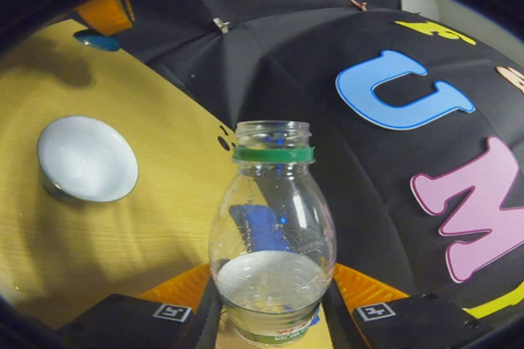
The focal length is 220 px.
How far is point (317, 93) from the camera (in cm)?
48.2
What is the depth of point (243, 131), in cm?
9.2
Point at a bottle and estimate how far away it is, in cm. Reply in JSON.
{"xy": [271, 233], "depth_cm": 9.1}
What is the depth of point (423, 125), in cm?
42.3
